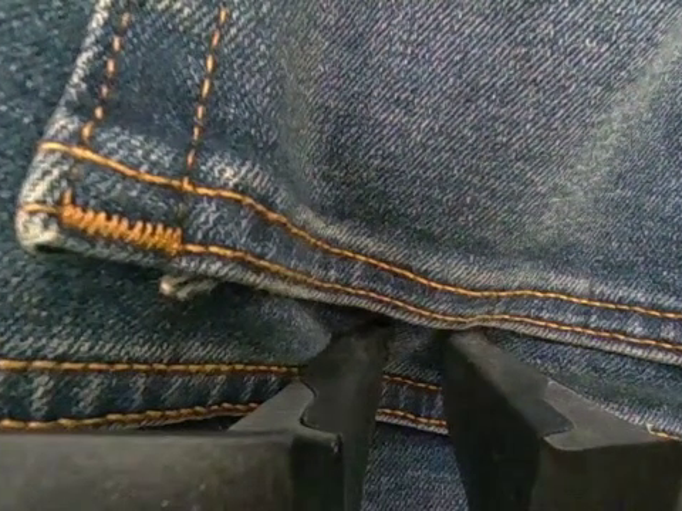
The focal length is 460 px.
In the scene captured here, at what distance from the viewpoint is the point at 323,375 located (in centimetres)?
7.4

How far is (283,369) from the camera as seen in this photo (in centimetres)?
9.2

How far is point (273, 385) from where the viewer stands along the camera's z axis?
92 mm

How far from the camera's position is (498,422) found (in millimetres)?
61

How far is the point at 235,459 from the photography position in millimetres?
34

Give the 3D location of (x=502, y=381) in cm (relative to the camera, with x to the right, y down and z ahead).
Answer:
(2.6, 2.1, 7.4)

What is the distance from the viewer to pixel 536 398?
0.067 meters

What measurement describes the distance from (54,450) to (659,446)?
46mm

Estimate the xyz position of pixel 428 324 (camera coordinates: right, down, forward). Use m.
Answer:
(0.018, 0.015, 0.097)

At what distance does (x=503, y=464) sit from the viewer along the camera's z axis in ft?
0.195

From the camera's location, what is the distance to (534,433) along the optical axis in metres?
0.057

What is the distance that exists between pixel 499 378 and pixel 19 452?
66mm

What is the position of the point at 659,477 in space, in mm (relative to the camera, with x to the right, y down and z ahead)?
(25, 17, 35)

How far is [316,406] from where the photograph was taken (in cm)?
6.4
